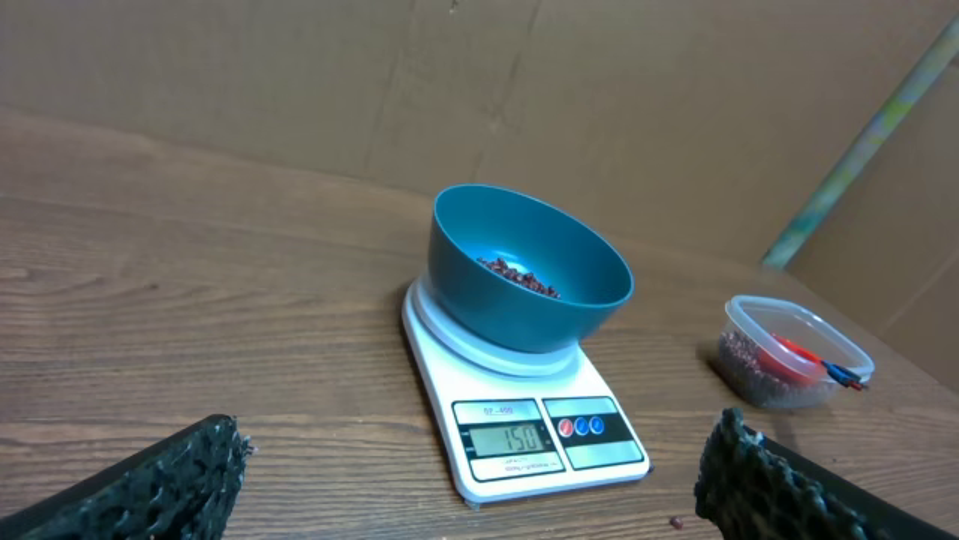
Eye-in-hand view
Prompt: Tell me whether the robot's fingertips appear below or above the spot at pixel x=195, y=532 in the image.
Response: above

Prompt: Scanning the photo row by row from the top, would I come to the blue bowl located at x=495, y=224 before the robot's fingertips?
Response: yes

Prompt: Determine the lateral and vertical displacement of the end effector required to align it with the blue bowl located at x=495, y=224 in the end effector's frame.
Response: right: 1.2 cm, down: 8.7 cm

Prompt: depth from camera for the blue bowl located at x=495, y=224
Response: 45.0 cm

